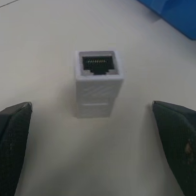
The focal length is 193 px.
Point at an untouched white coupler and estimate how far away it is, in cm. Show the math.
Location: (98, 83)
Edge pixels: (75, 84), (122, 83)
Apparent span = sqrt((122 - 75)^2 + (84 - 83)^2) = 47 px
Physical span ≈ 2.0 cm
Depth = focal length * physical span / apparent span = 193 * 2.0 / 47 = 8.2 cm
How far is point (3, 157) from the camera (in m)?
0.07
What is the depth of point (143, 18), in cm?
15.5
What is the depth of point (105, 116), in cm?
10.4
